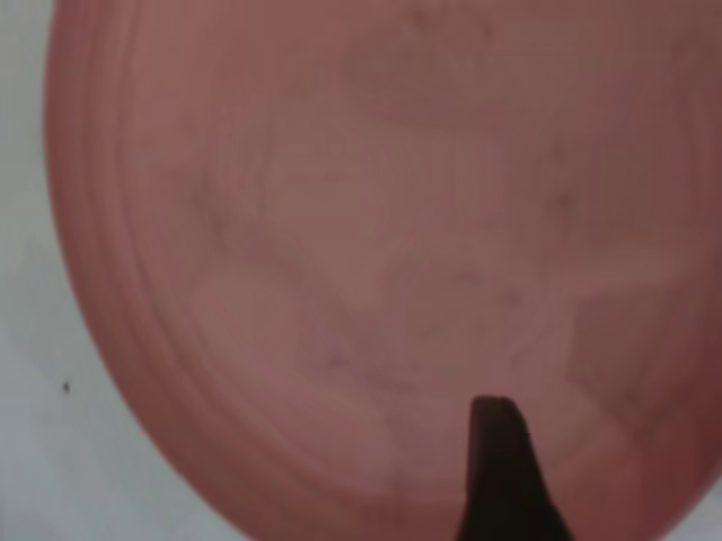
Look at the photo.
**Question:** Depth to the spot at pixel (478, 302), please.
**Answer:** 16.8 cm.

**Question:** From this vantage point, how far off is the spot at pixel (661, 241)?
**Answer:** Close to 14.2 cm.

**Question:** I wonder if the spot at pixel (96, 452) is further away from the camera than the spot at pixel (142, 315).
**Answer:** Yep.

**Question:** Need to know the nearer one: the spot at pixel (509, 386) or the spot at pixel (636, 113).
**Answer:** It looks like the spot at pixel (636, 113) is nearer.

